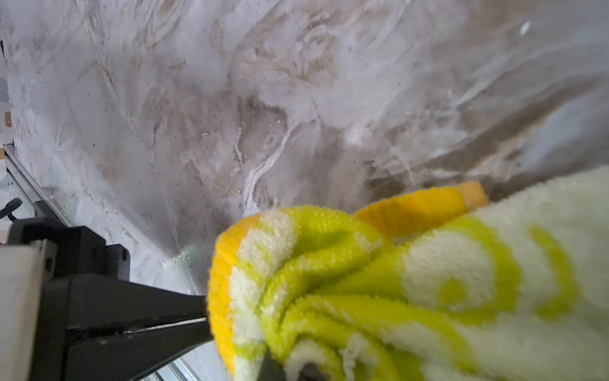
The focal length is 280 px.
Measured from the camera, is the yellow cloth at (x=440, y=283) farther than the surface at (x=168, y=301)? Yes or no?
no
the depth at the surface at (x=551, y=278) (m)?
0.070 metres
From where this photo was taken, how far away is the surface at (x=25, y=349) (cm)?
9.9 centimetres
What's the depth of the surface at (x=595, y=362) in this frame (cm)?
6.9 centimetres
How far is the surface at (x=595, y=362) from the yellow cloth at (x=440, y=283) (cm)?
3.4 centimetres
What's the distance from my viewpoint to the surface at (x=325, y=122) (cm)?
11.9 centimetres
